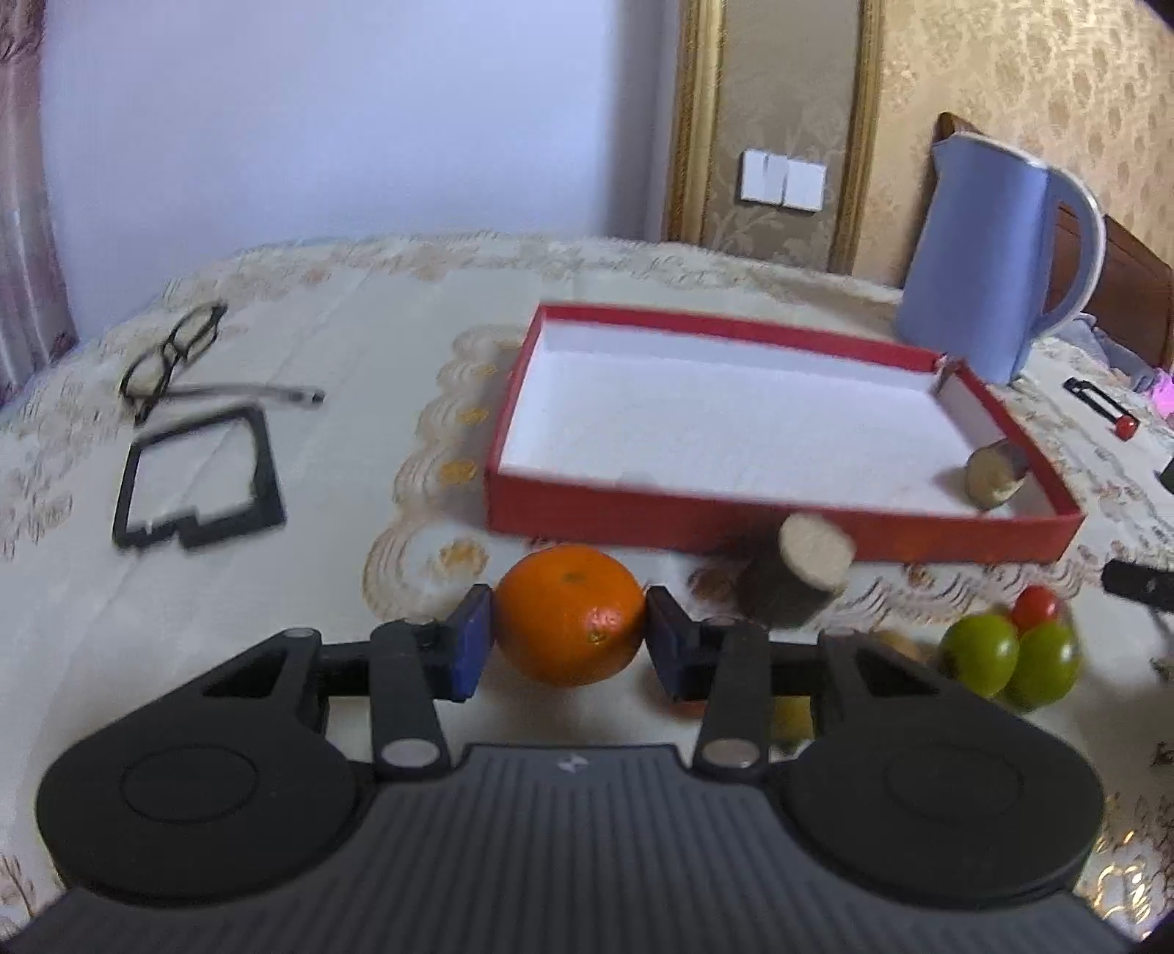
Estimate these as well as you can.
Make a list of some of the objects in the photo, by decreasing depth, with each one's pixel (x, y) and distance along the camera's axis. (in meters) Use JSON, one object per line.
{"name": "blue pitcher", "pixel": [975, 290], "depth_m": 0.379}
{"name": "black eyeglasses", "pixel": [146, 382], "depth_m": 0.306}
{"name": "red and white tray", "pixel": [693, 433], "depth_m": 0.286}
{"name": "brown cork stopper", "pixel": [995, 472], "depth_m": 0.235}
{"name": "black hair clip", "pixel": [265, 510], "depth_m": 0.213}
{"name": "brown cork stopper", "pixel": [794, 578], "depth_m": 0.172}
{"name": "green fruit", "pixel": [980, 652], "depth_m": 0.144}

